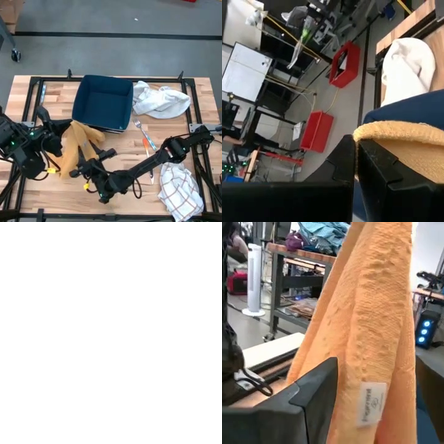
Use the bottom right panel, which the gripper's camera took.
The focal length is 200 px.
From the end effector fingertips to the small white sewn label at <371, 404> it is 1.0 inches.
